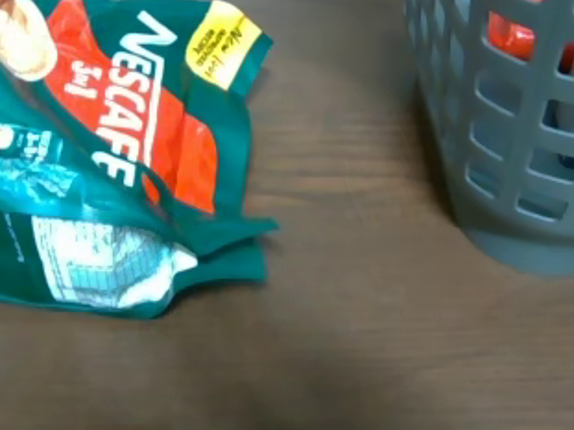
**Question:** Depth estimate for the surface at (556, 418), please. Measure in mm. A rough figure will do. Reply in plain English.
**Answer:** The surface at (556, 418) sits about 245 mm away.

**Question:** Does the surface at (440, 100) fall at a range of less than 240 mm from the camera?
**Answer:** no

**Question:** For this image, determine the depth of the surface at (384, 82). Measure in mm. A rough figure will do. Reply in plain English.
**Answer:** The camera is 407 mm from the surface at (384, 82).

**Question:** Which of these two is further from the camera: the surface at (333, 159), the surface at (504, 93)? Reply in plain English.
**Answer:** The surface at (333, 159) is the farther one.

